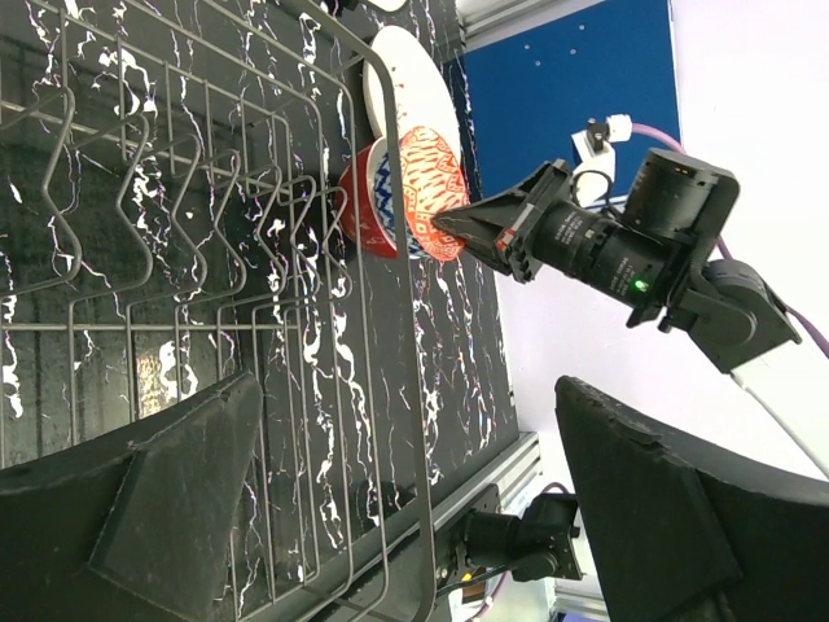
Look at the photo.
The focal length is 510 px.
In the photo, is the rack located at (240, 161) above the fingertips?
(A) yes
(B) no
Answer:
A
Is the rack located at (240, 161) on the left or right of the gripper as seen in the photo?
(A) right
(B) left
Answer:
B
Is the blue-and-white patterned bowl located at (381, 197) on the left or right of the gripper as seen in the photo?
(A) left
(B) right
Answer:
A
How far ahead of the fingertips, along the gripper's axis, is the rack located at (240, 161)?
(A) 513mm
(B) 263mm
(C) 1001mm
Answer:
B
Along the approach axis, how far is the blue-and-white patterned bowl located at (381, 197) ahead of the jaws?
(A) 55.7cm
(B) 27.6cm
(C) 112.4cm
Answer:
B
